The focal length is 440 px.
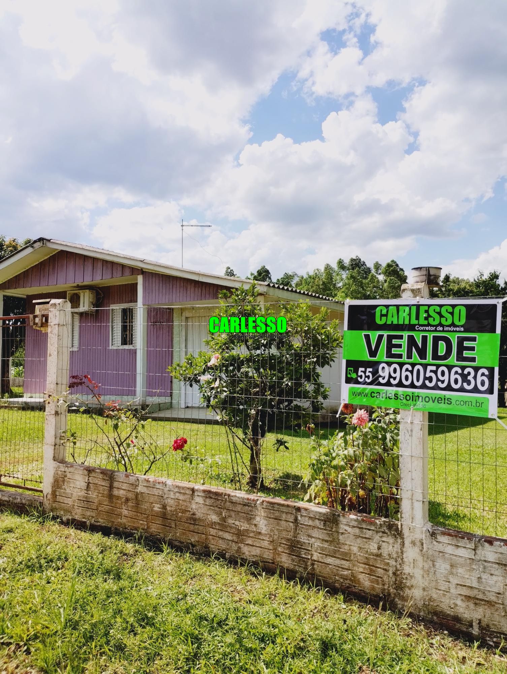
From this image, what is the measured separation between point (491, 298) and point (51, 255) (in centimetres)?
1252

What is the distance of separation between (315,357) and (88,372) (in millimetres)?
9494

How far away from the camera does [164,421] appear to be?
579 cm

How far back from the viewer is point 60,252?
1247cm

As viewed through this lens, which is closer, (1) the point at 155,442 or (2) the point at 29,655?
(2) the point at 29,655

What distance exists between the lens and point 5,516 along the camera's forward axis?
14.5ft

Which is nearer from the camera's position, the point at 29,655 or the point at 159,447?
the point at 29,655

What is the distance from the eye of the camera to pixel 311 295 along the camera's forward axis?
32.8 ft

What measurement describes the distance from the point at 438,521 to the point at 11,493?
4.29 m

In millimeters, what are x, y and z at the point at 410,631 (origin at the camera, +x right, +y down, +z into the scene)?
(954, 1787, 2697)

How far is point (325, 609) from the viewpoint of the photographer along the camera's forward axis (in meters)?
2.88

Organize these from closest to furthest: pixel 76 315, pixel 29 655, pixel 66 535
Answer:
1. pixel 29 655
2. pixel 66 535
3. pixel 76 315

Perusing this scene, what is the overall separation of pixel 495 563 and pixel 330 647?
107 centimetres

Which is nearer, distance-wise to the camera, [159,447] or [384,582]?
[384,582]

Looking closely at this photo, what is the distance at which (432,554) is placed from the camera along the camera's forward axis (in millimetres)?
2768

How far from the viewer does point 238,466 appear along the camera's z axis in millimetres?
4789

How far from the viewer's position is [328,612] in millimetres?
2842

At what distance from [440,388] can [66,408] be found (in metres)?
3.50

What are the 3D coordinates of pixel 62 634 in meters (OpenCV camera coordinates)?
(-1.13, 1.76, 2.62)

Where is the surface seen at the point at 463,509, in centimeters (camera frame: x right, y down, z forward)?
(215, 177, 457)

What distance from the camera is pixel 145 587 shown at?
3.08 metres

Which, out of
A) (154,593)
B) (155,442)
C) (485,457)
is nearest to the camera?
(154,593)

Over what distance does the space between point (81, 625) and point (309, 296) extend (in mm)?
7942
